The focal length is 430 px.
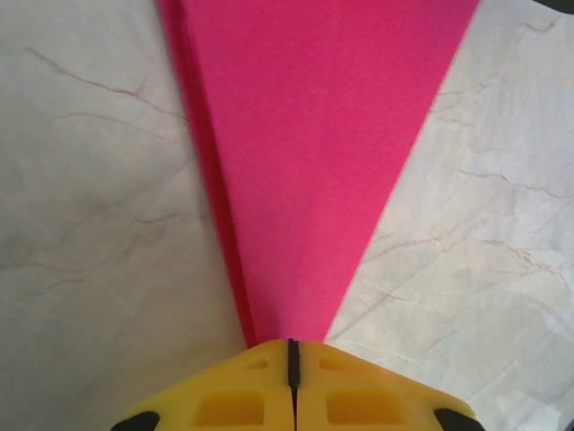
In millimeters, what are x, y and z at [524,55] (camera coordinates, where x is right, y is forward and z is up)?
(81, 143, 55)

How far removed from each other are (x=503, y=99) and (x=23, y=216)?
14.1cm

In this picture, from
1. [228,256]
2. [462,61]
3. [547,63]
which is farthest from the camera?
[547,63]

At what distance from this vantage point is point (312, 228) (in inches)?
3.97

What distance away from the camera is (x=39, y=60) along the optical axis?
6.2 cm

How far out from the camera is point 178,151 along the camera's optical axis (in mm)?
78

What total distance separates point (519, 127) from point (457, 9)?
0.191 feet

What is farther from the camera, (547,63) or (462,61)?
(547,63)

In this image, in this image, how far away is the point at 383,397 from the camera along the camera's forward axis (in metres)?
0.071

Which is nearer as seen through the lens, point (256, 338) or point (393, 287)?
point (256, 338)

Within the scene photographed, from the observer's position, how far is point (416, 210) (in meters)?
0.125

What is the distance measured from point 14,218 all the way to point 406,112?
92 millimetres

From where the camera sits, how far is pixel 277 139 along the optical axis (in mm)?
89

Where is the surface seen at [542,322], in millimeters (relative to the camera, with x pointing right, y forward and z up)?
(125, 208, -52)

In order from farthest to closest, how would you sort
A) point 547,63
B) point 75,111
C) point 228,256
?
point 547,63 → point 228,256 → point 75,111

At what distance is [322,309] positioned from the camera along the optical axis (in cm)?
10.9

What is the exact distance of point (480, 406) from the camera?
18.5 centimetres

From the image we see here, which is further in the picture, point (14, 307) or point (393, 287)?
point (393, 287)

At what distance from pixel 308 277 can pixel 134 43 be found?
0.205 ft

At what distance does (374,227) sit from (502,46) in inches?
2.95

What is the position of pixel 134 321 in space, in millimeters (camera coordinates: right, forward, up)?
(-28, 80, -20)

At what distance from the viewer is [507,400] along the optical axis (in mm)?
204

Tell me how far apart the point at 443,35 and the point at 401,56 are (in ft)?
0.059
